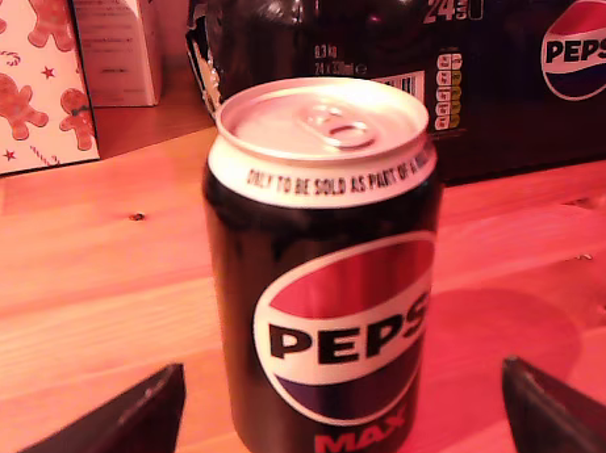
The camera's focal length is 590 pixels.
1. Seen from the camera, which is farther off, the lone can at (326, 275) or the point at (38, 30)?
The point at (38, 30).
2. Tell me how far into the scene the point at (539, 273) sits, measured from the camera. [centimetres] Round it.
Roughly 28 centimetres from the viewpoint.
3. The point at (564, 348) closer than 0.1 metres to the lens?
no
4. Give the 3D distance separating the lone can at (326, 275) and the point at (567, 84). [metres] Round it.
About 0.27 metres apart.
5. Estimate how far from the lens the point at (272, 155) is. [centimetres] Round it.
Roughly 13 centimetres from the viewpoint.
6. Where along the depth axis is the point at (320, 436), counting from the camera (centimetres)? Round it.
Roughly 17 centimetres from the viewpoint.
